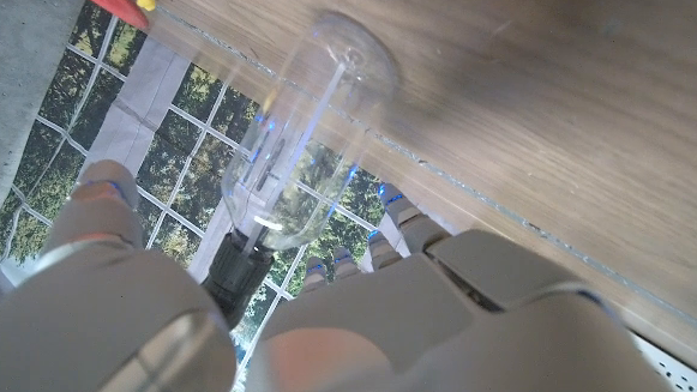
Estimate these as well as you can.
How far away from the viewer does point <535, 241> sit? Answer: 30.0 centimetres
Is point <593, 184> nearer the camera than point <656, 83>, or is it the reverse? Answer: point <656, 83>
which is deeper point <169, 213> or point <589, 188> Answer: point <169, 213>
Along the viewing direction, how far away is point <402, 176>? Answer: 40.7 centimetres
please estimate depth for point <230, 296> Answer: 15.3 centimetres
How far is it from point <656, 83> over to point <589, 188>? Answer: 8.0 centimetres
